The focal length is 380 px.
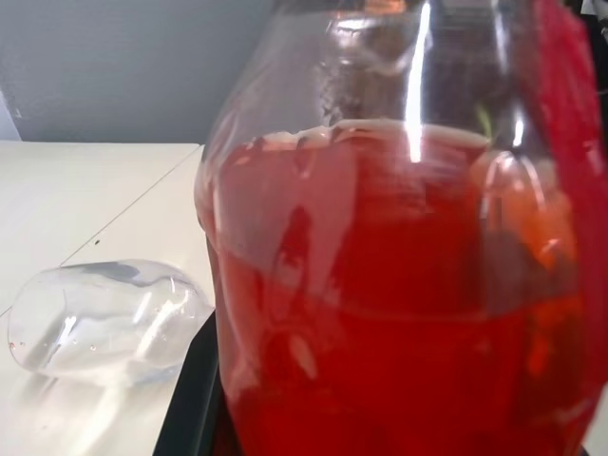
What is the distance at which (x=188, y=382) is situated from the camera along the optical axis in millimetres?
63

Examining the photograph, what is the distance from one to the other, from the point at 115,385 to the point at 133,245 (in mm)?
159

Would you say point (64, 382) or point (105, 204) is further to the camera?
point (105, 204)

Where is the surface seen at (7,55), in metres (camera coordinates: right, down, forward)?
(-0.497, -0.292, 0.619)

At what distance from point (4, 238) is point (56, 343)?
0.206 metres

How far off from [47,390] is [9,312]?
0.090m

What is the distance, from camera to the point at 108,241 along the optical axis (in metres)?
0.349

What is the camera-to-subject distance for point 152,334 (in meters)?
0.234

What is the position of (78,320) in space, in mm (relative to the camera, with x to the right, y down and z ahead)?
(-144, 58, 236)

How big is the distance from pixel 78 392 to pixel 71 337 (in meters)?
0.039

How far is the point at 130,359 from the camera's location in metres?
0.222

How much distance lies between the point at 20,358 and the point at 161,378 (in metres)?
0.092

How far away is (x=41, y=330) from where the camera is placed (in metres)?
0.232

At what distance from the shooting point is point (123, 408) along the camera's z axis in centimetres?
19.8

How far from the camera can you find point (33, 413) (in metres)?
0.197

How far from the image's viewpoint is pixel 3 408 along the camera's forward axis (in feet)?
0.660

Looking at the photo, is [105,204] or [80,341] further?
[105,204]

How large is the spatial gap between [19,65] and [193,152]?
0.363 meters

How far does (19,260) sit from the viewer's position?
1.083 feet

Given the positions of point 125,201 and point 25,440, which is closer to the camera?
point 25,440

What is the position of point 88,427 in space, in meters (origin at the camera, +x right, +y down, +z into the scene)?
(-0.110, 0.101, 0.189)
